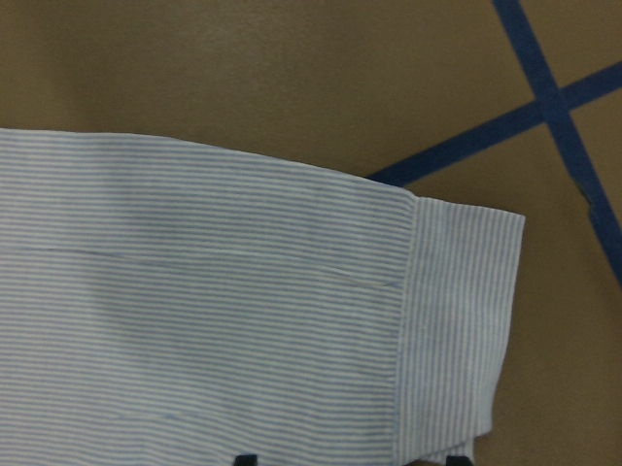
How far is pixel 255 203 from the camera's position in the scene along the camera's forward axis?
0.186 meters

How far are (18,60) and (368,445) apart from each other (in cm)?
21.8

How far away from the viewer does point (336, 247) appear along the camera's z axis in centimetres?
18.5

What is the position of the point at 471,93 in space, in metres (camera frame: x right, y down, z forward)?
(0.065, -0.056, 0.183)

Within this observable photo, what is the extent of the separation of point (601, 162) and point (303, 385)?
150mm

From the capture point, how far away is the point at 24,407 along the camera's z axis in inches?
7.53

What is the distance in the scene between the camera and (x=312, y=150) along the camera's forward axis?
186 millimetres

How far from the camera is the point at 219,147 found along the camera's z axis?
0.618ft

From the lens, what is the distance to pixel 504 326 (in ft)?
0.592

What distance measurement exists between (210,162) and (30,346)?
110 millimetres

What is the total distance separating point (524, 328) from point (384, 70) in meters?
0.119

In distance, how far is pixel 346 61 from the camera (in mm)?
185

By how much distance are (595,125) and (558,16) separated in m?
0.047

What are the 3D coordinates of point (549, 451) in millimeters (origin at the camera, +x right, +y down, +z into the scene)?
(95, 89, 180)

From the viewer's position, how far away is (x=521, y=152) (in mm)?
181

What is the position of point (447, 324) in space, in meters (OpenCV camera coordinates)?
(0.055, 0.038, 0.183)

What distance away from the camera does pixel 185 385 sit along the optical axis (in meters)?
0.188

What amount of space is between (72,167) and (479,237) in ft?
0.567
